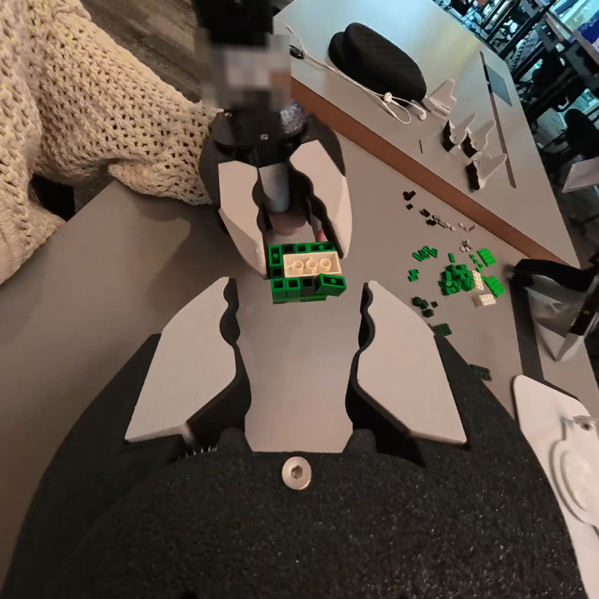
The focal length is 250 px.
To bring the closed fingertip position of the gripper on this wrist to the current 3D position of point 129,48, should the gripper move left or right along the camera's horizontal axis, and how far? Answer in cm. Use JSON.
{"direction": "left", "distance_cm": 82.7}

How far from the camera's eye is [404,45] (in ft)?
2.155

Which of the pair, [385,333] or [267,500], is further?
[385,333]

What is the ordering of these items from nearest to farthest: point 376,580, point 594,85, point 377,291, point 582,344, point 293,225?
point 376,580 < point 377,291 < point 293,225 < point 582,344 < point 594,85

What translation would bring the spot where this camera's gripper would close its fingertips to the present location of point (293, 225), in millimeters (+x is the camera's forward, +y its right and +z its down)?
(82, -6, -57)

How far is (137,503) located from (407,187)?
1.684ft

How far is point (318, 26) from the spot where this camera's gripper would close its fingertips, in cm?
63.6

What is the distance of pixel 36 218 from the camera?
0.605 feet

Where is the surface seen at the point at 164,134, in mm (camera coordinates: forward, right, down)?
(224, -120, -147)

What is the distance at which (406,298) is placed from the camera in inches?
13.25

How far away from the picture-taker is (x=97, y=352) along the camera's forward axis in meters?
0.188

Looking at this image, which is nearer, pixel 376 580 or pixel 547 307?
pixel 376 580

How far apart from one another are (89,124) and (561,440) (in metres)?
0.635

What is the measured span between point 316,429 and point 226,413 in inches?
7.23

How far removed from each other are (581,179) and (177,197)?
11.491ft

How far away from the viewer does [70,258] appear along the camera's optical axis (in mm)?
205

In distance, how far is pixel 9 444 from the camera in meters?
0.154

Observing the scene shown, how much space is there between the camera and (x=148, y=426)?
0.199 ft

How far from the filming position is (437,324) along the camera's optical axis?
338 mm

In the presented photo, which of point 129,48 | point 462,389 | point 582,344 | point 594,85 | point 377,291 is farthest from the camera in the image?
point 594,85

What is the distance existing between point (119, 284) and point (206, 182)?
0.390 feet

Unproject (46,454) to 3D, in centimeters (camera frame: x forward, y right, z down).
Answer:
(15.8, -15.9, 9.7)

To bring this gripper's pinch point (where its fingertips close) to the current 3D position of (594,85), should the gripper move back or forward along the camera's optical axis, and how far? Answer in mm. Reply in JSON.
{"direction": "forward", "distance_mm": 1832}

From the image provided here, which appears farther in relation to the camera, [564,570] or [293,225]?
[293,225]

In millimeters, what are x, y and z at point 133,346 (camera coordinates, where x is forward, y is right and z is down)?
(198, -131, 37)

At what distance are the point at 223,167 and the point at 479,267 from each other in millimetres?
444

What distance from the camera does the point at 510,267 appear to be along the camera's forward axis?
0.474 m
